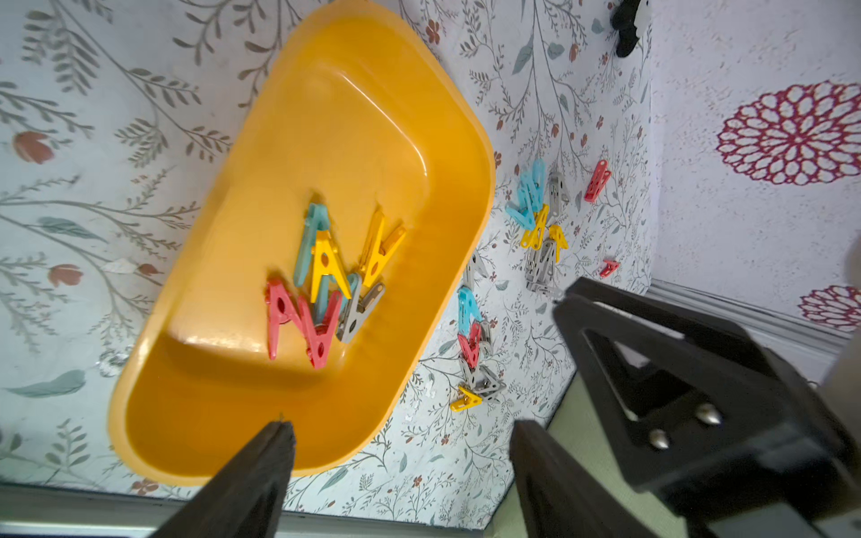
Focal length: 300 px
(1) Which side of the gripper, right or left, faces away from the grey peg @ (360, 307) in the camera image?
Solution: Right
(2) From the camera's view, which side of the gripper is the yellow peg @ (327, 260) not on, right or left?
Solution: Right
